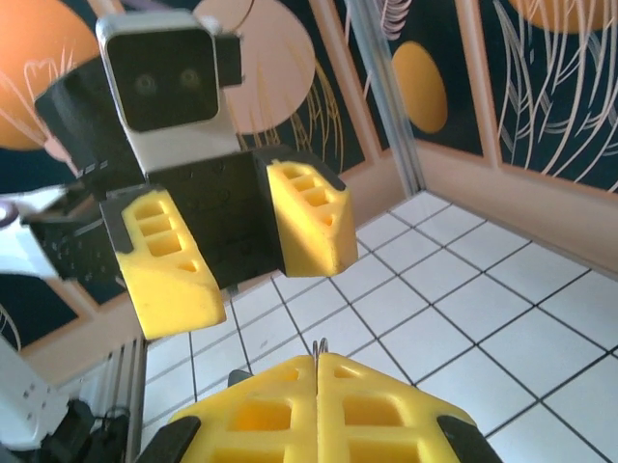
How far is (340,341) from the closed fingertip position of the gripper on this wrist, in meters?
0.530

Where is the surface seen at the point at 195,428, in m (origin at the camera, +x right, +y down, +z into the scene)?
(-0.018, 0.031, 0.061)

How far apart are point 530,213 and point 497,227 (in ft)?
0.208

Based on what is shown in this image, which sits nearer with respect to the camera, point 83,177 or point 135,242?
point 135,242

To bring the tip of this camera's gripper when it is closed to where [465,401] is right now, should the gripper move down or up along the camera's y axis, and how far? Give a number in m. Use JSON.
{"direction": "down", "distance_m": 0.163}

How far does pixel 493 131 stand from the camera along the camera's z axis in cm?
60.6

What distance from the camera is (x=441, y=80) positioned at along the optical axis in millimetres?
658

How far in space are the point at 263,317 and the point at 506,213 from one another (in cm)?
48.4

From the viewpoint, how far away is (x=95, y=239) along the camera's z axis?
0.824 ft

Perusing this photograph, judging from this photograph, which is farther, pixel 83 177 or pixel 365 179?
pixel 365 179

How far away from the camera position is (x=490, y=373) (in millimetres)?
464

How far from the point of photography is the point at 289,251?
17.9 cm

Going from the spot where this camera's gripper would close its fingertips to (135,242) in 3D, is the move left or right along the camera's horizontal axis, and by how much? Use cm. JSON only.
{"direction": "left", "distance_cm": 6.3}

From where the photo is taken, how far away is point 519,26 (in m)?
0.471

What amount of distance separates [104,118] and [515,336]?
0.513 metres

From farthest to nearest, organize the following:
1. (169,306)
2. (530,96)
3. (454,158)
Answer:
1. (454,158)
2. (530,96)
3. (169,306)

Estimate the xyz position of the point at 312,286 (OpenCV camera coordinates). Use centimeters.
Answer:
(0.7, 10.0, 74.6)

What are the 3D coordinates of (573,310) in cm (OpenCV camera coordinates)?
(34.2, 9.7, 48.9)

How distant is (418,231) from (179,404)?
539mm

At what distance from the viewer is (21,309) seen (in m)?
0.741

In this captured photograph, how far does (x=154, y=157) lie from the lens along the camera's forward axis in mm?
179

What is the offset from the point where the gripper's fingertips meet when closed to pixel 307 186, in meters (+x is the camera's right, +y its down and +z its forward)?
(-0.003, -0.056, 0.074)

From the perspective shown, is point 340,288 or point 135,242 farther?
point 340,288

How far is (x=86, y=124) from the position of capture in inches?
8.62

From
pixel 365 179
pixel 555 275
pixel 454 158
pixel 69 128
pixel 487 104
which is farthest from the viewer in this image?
pixel 365 179

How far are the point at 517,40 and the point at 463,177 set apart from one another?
30.3cm

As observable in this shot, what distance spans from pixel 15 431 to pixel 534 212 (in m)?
0.778
